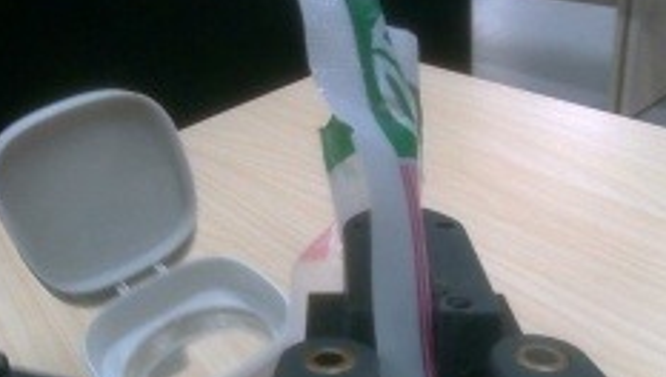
> Check the photo: how much farther is the spot at pixel [192, 4] than the spot at pixel [538, 172] (millimetres)?
418
> The spot at pixel [441, 135]: more than 340 millimeters from the lens or not? (Y/N)
Y
> Determine the distance from the spot at pixel [441, 135] to the spot at pixel [101, 138]. (in millimetres)
370
> What's the difference between how far the spot at pixel [655, 249] is and how far the spot at pixel [101, 138] is from the camera (millimetres)?
148
> How far is the spot at pixel [655, 249] away from the spot at pixel [230, 41] (millimetres)?
723
> i need the depth for the spot at pixel [230, 41]
(in millimetres)
956
> distance from the spot at pixel [192, 4] to the spot at pixel [593, 21] (millimetres)?
1986
> distance from camera to the spot at pixel [593, 21] (millimetres)?
2426
